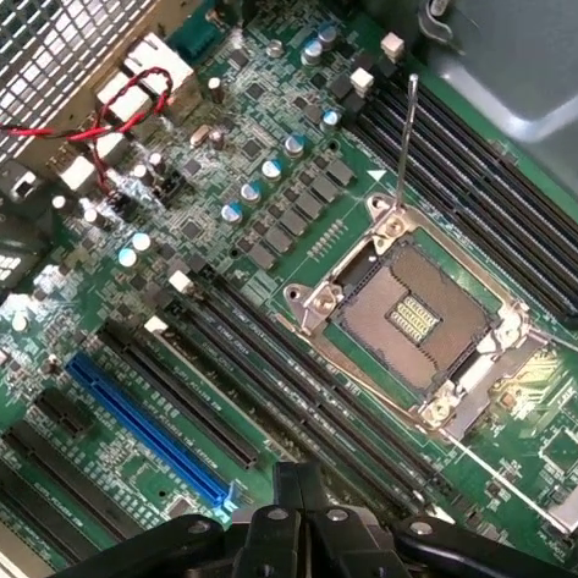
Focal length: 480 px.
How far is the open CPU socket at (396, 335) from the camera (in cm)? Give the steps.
Actual span ≈ 7.5 cm
Endpoints: (358, 381), (466, 255)
Span in the image = √((466 − 358)² + (381 − 255)²) = 166 px
Distance = focal length × actual span ÷ span in the image = 480 × 7.5 ÷ 166 = 21.7 cm
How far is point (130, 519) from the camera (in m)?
0.215
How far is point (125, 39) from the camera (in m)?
0.184
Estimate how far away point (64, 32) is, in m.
0.157
